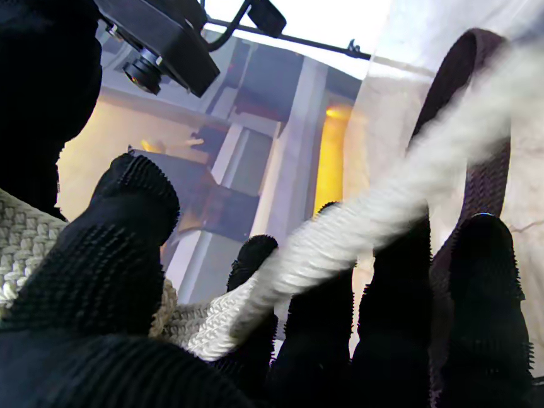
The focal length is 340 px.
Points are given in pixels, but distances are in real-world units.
From the spot at (335, 11), how far is the spot at (539, 236)?
Answer:
88 cm.
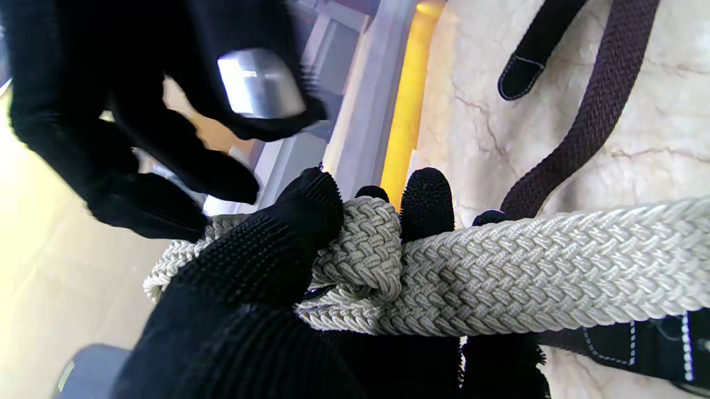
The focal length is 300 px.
From the pale braided belt at (498, 266), how far is the spot at (444, 336)?
Answer:
3 cm.
